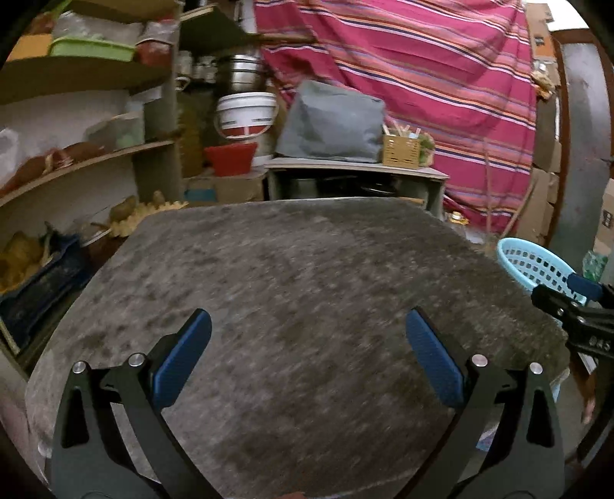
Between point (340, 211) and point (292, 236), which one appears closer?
point (292, 236)

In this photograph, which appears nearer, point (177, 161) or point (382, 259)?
point (382, 259)

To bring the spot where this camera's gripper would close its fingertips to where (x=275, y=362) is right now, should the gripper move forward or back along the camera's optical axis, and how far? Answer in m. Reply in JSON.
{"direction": "forward", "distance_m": 0.067}

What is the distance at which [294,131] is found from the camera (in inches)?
40.46

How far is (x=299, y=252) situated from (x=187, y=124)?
0.902 meters

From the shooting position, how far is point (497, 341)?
0.185 meters

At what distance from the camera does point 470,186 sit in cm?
120.8

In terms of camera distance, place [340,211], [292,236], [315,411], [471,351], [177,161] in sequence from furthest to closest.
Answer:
[177,161], [340,211], [292,236], [471,351], [315,411]

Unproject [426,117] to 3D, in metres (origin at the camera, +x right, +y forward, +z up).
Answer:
(0.664, 1.063, 0.709)

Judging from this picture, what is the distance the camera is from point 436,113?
1.043 meters

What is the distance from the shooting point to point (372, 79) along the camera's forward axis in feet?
3.296

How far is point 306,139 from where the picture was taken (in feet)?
3.344

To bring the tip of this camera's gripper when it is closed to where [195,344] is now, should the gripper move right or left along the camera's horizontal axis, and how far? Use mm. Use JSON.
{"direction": "left", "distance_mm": 48}

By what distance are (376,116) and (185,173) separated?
2.766 feet

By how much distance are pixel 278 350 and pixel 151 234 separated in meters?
0.408

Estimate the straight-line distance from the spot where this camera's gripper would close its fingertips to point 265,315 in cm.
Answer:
14.1

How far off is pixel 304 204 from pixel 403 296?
0.363m

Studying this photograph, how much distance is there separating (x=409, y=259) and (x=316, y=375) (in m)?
0.245

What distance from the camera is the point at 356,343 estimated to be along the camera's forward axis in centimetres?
21.6

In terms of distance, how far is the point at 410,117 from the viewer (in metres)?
1.075

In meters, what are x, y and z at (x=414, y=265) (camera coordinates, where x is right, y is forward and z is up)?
(0.165, 0.337, -0.031)

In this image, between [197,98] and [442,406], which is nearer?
[442,406]

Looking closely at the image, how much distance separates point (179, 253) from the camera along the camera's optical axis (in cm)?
37.6

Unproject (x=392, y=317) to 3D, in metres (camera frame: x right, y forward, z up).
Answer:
(0.095, 0.245, -0.081)

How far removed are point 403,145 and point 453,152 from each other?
0.578 metres

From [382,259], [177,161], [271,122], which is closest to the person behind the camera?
[382,259]

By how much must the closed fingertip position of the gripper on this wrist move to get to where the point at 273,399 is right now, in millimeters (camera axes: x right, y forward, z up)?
(-27, 33, -91)
